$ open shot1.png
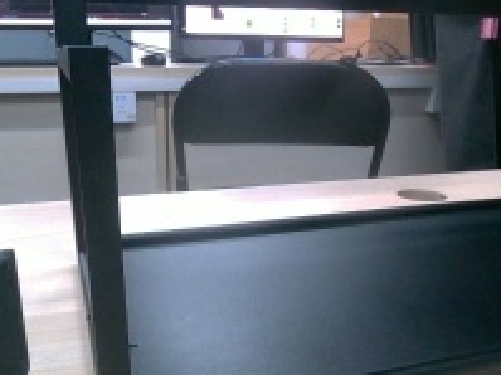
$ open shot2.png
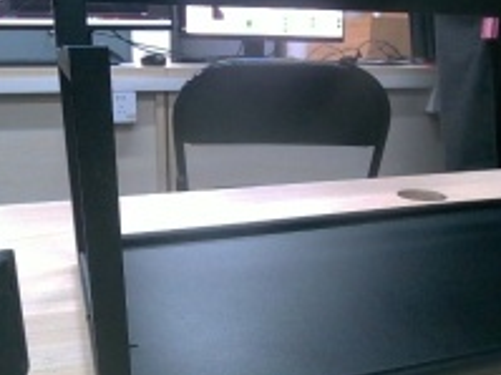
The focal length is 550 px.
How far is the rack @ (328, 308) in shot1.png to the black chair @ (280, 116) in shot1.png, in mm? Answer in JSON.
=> {"value_mm": 875}
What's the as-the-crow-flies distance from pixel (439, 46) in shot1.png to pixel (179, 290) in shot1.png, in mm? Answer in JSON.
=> {"value_mm": 1522}
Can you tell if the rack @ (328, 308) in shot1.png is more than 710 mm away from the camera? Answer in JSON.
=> {"value": false}
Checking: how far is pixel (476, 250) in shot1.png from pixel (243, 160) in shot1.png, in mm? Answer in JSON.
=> {"value_mm": 1284}
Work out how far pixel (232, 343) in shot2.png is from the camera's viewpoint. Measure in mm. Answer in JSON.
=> {"value_mm": 252}
